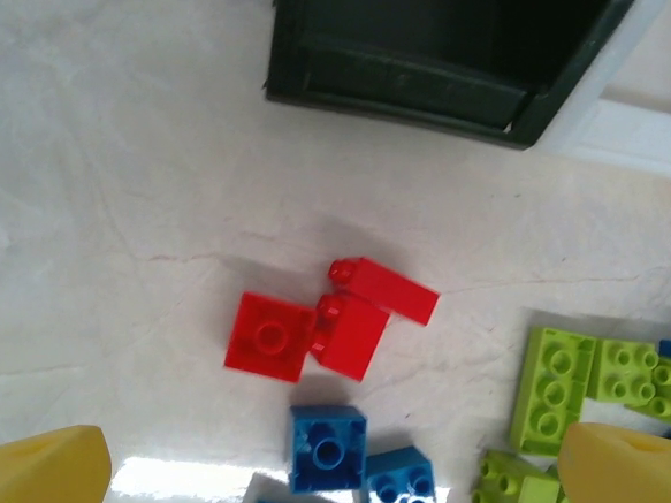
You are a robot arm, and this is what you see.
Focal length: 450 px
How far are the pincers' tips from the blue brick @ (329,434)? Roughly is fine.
Around 10 cm
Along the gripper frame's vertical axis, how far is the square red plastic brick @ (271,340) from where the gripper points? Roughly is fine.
Down by 3 cm
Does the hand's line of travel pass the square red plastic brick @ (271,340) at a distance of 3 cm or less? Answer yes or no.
No
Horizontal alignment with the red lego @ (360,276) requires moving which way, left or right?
Right
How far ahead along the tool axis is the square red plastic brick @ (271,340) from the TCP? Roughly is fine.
Around 9 cm
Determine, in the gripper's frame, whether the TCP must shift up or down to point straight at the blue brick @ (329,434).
Down
